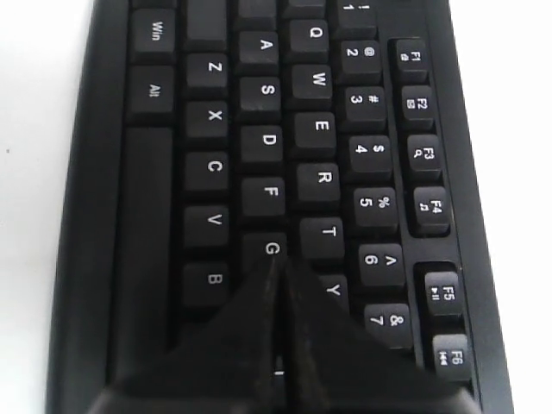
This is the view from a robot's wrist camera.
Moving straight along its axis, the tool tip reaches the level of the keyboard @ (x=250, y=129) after 4.7 centimeters.
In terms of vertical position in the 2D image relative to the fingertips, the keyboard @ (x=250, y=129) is further up.
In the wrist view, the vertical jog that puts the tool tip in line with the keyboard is 4.1 centimeters up.
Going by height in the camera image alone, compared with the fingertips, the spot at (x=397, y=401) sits lower.
